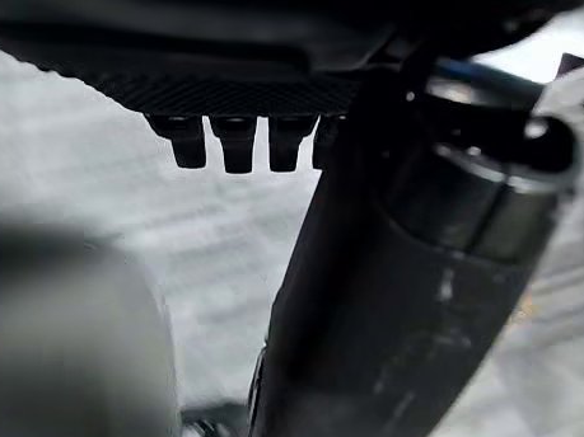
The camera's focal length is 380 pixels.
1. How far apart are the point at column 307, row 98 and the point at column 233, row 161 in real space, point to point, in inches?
3.8
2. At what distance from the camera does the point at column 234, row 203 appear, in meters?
0.641
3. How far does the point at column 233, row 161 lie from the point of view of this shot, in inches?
6.4
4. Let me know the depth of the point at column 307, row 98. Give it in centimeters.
7.0
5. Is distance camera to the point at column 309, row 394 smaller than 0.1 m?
Yes
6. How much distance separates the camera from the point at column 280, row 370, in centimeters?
6.6
